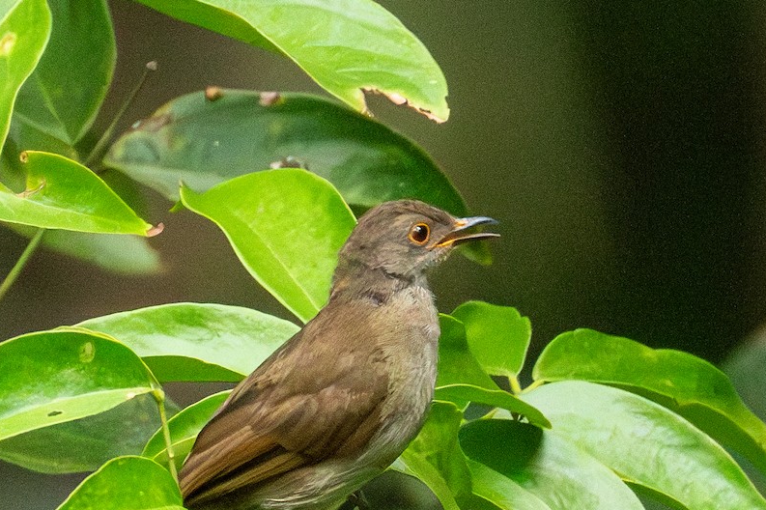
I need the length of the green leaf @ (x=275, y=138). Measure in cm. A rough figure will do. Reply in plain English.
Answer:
The estimated length of the green leaf @ (x=275, y=138) is 10 cm.
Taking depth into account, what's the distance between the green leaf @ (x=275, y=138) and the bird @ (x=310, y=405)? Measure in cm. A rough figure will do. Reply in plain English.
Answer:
distance from the green leaf @ (x=275, y=138) to the bird @ (x=310, y=405) is roughly 9 cm
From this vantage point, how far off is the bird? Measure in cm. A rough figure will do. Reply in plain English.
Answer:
Relative to the camera, the bird sits at a depth of 46 cm.
